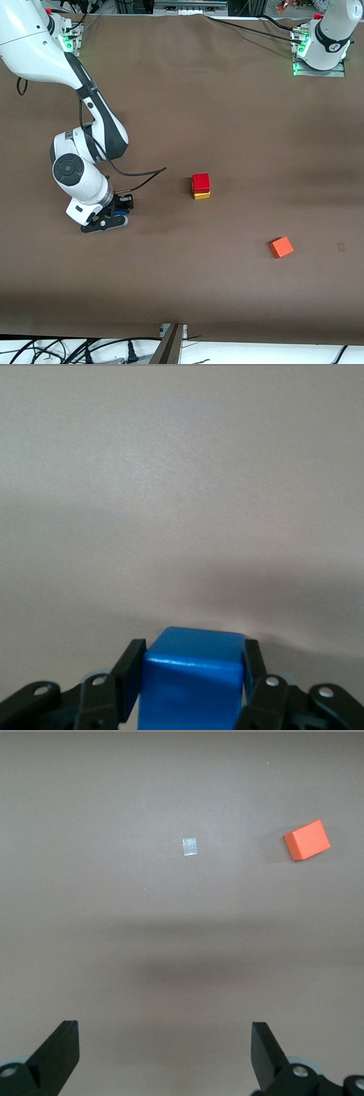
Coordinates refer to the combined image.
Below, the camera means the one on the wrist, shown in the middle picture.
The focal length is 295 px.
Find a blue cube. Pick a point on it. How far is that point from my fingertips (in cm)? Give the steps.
Where the fingertips would meet: at (196, 656), depth ≈ 16.4 cm
Blue cube: at (191, 684), depth ≈ 13.3 cm
Forward = object depth − fingertip depth = 13.3 − 16.4 = -3.1 cm
Right of the fingertips ≈ 0.0 cm
Down from the fingertips ≈ 0.2 cm
Distance = √(forward² + right² + down²) = √((-3.1)² + 0.0² + 0.2²) = 3.1 cm
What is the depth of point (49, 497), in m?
0.19
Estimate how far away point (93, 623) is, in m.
0.19
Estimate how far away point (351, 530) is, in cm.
17.3
